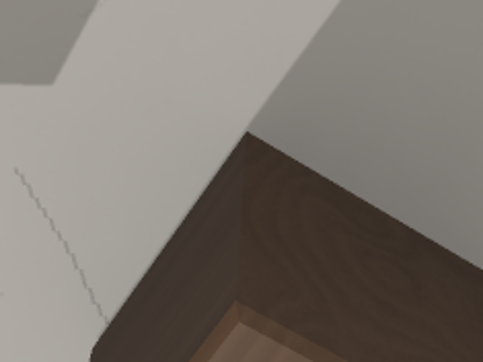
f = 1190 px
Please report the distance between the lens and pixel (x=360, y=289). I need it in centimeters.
13cm
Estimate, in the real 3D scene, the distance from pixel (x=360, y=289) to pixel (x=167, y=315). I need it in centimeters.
2cm
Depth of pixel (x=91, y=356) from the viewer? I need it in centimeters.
16cm
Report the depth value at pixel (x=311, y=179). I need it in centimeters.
15cm
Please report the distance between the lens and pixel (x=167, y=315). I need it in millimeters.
136mm
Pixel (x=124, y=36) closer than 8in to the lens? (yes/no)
yes
